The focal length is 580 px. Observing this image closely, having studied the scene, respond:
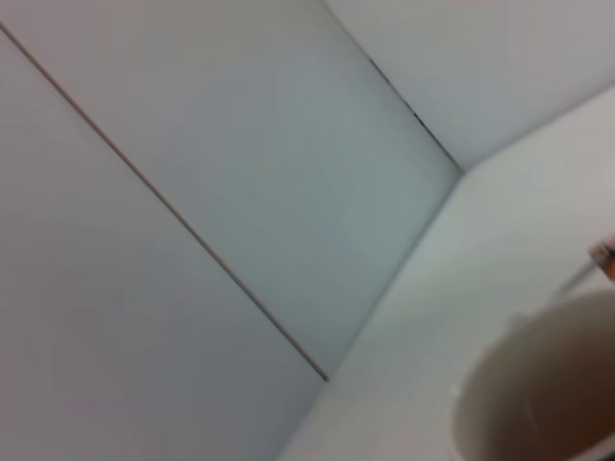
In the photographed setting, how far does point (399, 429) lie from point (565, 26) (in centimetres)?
49.1

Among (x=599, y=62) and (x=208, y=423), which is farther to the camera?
(x=599, y=62)

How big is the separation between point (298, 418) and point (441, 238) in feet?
0.867

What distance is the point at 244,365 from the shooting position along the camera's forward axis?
1.702ft

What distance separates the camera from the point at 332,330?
0.588 m

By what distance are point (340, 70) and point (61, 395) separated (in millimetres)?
512

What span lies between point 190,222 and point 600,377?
40.3cm

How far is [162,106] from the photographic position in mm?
571

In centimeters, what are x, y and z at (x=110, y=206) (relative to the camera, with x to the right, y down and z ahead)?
(-16.2, -2.3, 50.2)

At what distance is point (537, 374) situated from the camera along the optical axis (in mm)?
206

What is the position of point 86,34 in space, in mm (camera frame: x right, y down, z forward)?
(-201, -186, 552)

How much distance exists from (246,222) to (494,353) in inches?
15.33

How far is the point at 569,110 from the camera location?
69.9 centimetres

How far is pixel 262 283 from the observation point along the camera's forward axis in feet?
1.838

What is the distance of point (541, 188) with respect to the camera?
564 mm

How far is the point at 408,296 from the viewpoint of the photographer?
23.25 inches

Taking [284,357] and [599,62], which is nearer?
[284,357]

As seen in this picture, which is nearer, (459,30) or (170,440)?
(170,440)

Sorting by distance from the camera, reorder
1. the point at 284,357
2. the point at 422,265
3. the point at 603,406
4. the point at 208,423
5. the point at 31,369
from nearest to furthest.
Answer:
the point at 603,406
the point at 31,369
the point at 208,423
the point at 284,357
the point at 422,265

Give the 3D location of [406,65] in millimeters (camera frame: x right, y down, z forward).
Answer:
(140, -222, 778)

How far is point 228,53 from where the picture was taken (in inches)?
25.53

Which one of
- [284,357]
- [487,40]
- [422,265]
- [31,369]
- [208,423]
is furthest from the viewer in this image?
[487,40]

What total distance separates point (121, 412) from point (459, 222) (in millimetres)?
411
